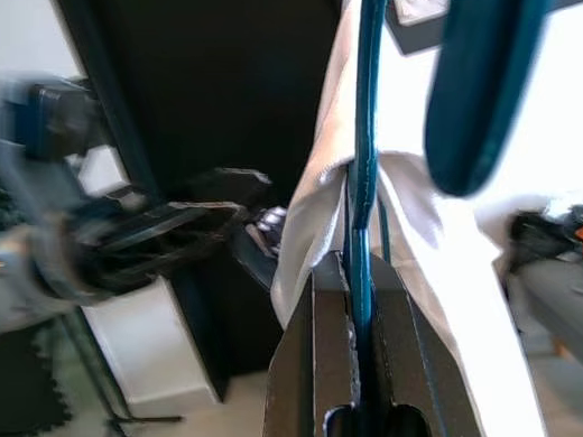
distance from camera to the spot at pixel x=537, y=5 (centimeters):
7
the spot at pixel x=486, y=66/the spot at pixel x=577, y=212 farther from lens:
spot at pixel x=577, y=212
the spot at pixel x=475, y=50 range from camera (centimeters):
7
closer one (the spot at pixel x=323, y=192, the spot at pixel x=465, y=11):
spot at pixel x=465, y=11
3D distance between the spot at pixel x=475, y=50 and the spot at pixel x=537, y=5 (centimeters):
1
the spot at pixel x=442, y=373 distance from lens (centimeters):
7
